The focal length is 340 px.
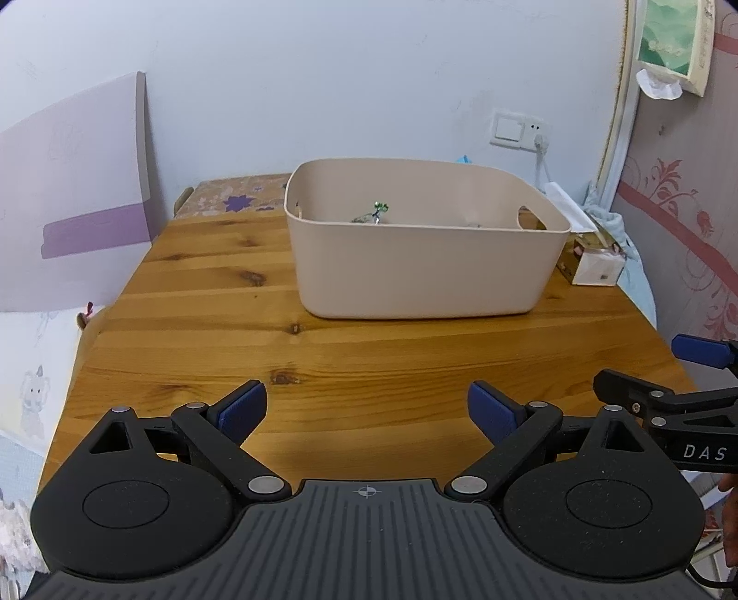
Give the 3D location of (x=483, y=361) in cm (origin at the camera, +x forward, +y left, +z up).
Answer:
(32.4, -11.3, -5.7)

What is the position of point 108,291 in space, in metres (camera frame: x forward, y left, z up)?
(0.680, 0.648, 0.031)

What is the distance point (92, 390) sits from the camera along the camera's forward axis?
10.31 inches

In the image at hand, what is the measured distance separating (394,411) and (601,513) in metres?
0.24

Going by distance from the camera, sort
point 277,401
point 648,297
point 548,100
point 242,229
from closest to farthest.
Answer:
1. point 277,401
2. point 242,229
3. point 648,297
4. point 548,100

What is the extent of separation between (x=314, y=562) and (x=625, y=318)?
502 mm

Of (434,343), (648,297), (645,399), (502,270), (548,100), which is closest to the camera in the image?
(645,399)

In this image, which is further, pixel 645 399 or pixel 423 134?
pixel 423 134

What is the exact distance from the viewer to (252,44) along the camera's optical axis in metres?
0.52

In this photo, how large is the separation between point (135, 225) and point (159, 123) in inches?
9.29

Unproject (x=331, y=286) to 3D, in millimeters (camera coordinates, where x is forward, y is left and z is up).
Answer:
(319, 34, 16)

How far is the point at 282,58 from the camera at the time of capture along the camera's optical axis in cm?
55.7

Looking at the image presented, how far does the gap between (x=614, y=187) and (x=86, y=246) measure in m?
1.41

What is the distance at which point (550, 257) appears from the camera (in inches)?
12.35

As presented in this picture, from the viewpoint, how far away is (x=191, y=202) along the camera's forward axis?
602 mm

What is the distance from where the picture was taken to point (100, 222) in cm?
59.2

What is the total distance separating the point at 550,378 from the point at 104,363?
1.539 ft

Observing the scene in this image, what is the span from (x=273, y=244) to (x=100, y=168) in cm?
49.8

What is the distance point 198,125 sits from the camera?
61.4 centimetres

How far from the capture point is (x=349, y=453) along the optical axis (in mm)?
247

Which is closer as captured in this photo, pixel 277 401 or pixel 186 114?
pixel 277 401

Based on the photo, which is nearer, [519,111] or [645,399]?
[645,399]

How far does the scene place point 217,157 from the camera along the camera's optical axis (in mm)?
670
